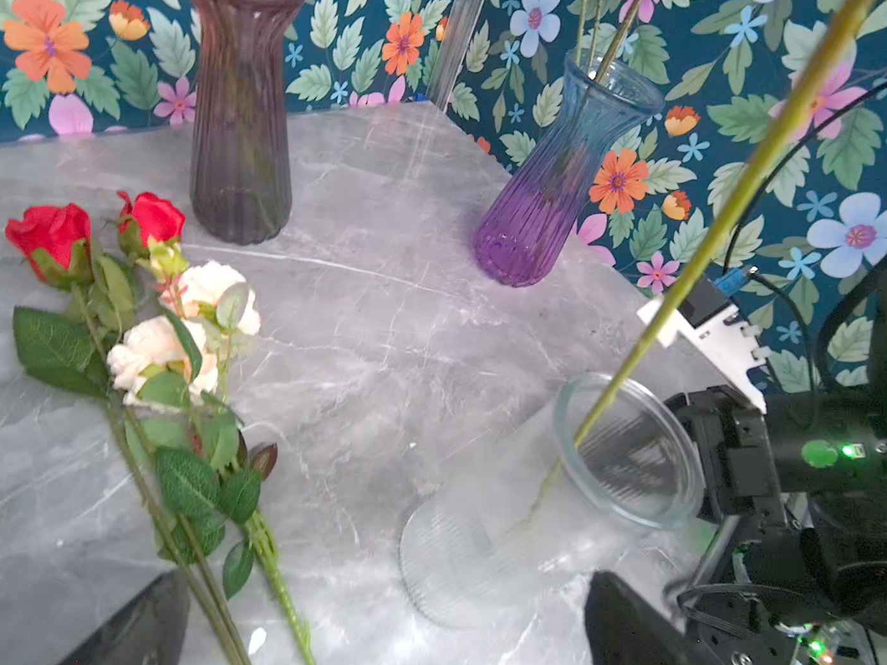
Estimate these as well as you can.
fingertips to the green stem at pixel (260, 536) = 9.0 inches.
tool tip to the dark vase at pixel (252, 0) along axis = 12.2 inches.
the dark vase at pixel (252, 0) horizontal offset from tool tip = Left 3.6 inches.
